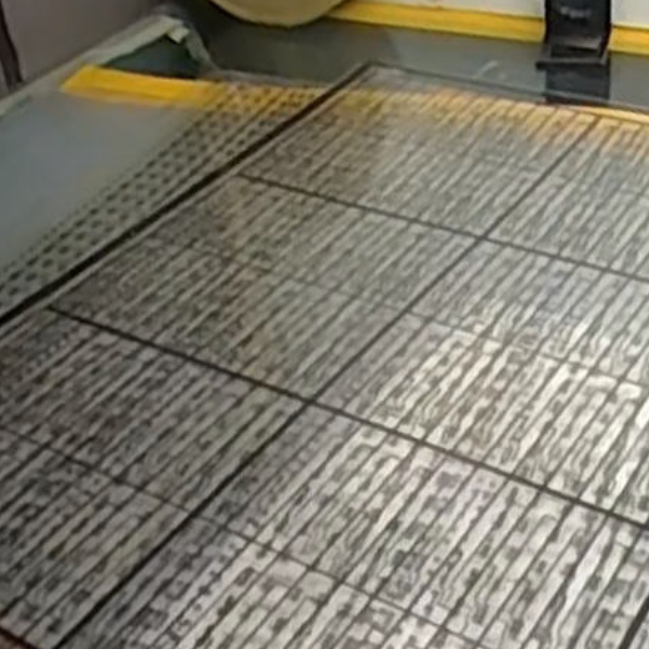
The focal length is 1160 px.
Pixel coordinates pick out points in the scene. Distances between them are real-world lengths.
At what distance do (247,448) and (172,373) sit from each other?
5.6cm

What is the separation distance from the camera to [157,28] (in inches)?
29.49

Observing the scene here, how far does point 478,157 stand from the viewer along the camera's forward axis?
0.549 meters

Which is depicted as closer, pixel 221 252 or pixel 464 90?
pixel 221 252

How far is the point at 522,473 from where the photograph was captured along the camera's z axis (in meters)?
0.368

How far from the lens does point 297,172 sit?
22.08 inches

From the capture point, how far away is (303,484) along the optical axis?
0.376m

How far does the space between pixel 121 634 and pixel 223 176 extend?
0.276 m

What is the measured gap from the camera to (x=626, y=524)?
0.346 metres

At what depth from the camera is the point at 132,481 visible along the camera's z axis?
389mm

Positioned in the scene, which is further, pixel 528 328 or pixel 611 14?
pixel 611 14

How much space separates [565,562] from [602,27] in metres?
0.407

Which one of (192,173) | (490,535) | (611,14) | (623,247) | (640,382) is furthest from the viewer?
(611,14)

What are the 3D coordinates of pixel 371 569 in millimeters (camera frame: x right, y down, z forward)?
(14, 71, 343)

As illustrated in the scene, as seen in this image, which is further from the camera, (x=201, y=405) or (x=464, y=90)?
(x=464, y=90)

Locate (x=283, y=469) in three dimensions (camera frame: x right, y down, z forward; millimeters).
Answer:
(-13, 47, 383)

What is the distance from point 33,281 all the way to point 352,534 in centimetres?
21.8

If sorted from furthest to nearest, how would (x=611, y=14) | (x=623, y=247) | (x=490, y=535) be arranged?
(x=611, y=14) > (x=623, y=247) > (x=490, y=535)

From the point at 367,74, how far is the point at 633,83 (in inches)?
6.55

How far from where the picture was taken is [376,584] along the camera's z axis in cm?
33.8

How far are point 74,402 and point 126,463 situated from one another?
4.4cm

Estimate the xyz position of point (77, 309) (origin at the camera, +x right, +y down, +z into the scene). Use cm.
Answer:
(-10.0, -0.6, 48.1)

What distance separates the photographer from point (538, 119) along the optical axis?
1.883 ft
